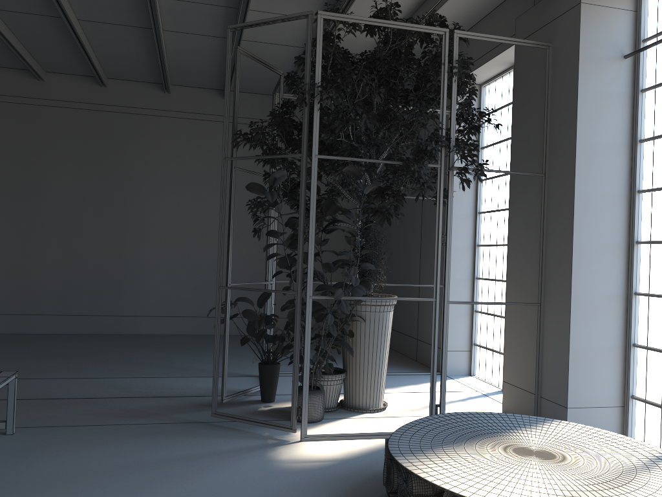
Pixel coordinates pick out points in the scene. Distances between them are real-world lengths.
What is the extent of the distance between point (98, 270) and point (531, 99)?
24.4 ft

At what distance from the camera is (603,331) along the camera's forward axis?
186 inches

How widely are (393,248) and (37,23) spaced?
5987mm

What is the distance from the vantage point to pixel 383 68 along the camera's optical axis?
5.17m

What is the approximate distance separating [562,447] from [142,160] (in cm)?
834

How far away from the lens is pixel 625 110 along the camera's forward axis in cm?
477

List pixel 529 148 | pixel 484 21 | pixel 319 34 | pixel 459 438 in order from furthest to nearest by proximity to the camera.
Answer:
pixel 484 21
pixel 529 148
pixel 319 34
pixel 459 438

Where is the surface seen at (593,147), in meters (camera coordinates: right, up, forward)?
(2.15, 0.82, 4.70)

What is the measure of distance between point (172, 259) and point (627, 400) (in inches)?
293

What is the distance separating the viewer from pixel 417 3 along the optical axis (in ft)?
21.0

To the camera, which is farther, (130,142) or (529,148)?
(130,142)

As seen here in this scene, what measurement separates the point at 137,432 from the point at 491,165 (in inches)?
198

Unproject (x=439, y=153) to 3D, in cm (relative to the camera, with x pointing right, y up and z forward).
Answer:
(91, 79, 480)

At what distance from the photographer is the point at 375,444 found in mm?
4513

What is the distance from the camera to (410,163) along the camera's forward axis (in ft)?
15.2

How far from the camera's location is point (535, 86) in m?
5.27

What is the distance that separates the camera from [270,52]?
8.14 metres

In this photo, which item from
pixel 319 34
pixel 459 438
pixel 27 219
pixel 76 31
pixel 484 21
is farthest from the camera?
pixel 27 219

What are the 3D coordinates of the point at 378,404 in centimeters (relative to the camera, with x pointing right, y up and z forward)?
(46, -149, 550)

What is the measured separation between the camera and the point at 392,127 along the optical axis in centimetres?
527

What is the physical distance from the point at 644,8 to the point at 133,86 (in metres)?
7.86

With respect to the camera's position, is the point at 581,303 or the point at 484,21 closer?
the point at 581,303

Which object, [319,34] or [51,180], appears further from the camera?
[51,180]
